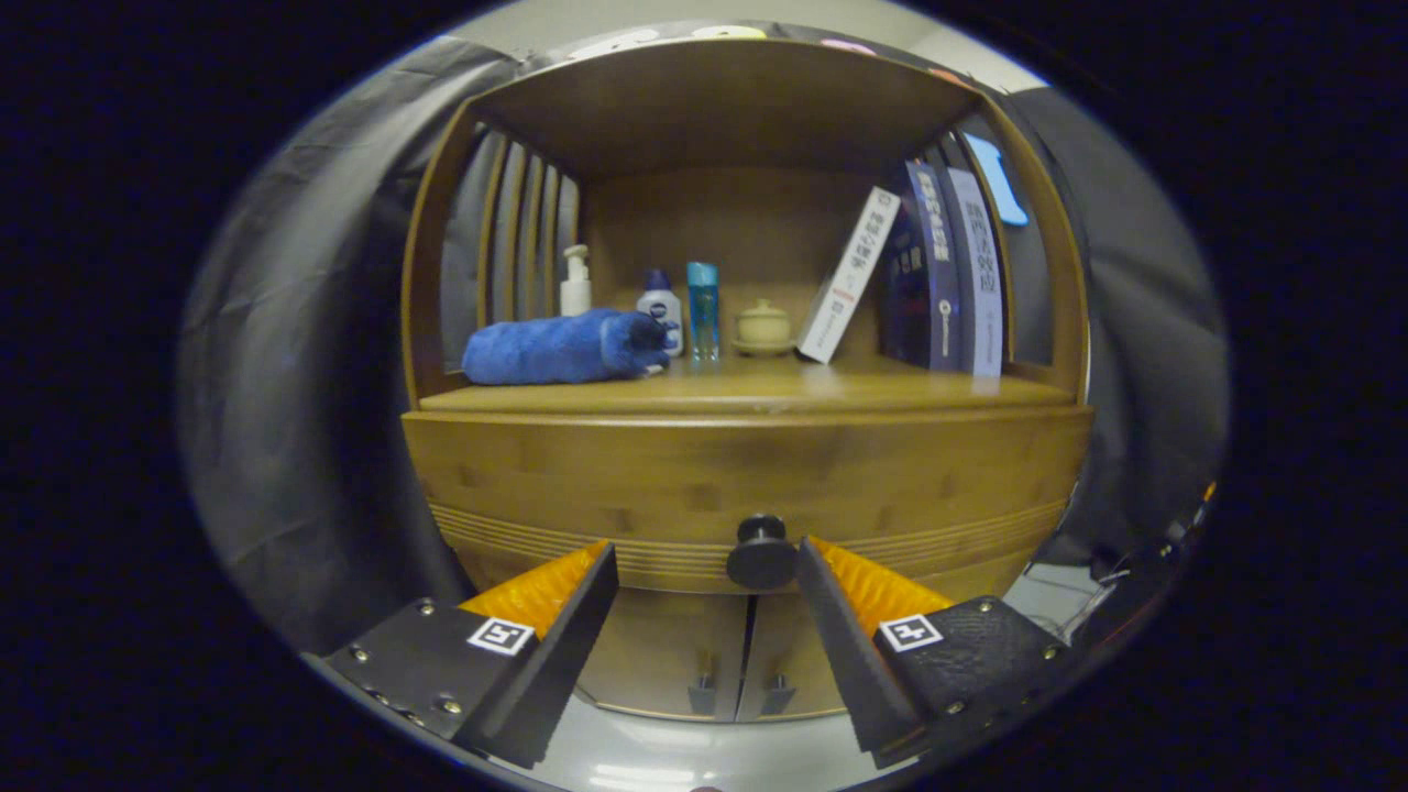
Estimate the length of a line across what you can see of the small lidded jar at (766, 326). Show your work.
Physical size: about 7.1 cm
Edge pixels: (735, 326), (792, 326)
Size in the image = 792 - 735 = 57 px
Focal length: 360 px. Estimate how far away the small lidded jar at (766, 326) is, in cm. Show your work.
Depth = focal length * physical size / size in the image = 360 * 7.1 / 57 = 44.8 cm
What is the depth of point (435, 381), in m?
0.24
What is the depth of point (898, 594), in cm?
8.9
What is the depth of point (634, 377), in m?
0.28
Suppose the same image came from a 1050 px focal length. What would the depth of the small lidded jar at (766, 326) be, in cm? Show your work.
Depth = focal length * physical size / size in the image = 1050 * 7.1 / 57 = 130.8 cm
